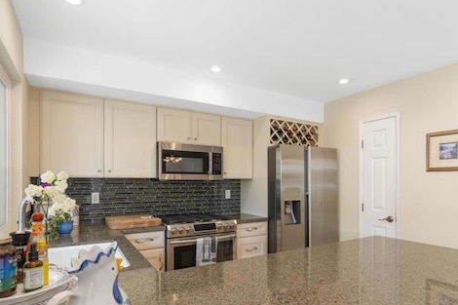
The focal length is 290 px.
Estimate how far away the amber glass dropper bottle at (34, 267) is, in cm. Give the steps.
Endpoints: (33, 243), (33, 290)
Real span ≈ 11.1 cm
Span in the image = 290 - 243 = 47 px
Depth = focal length × real span / span in the image = 290 × 11.1 / 47 = 68.5 cm
